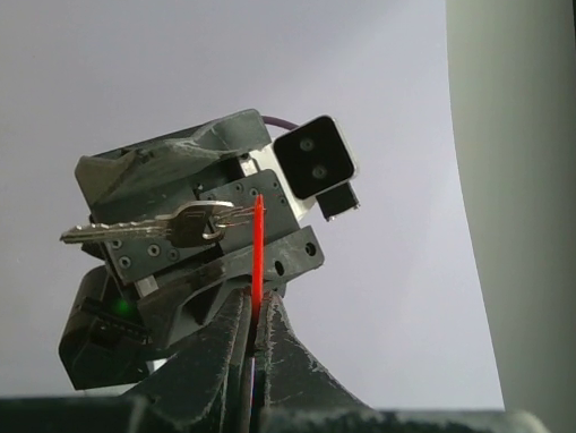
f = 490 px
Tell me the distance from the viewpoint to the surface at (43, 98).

0.744m

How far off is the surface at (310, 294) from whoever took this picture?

0.802m

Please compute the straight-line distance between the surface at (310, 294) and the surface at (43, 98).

0.522m

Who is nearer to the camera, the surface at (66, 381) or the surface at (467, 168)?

the surface at (66, 381)

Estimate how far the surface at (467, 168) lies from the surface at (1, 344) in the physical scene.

1.955m

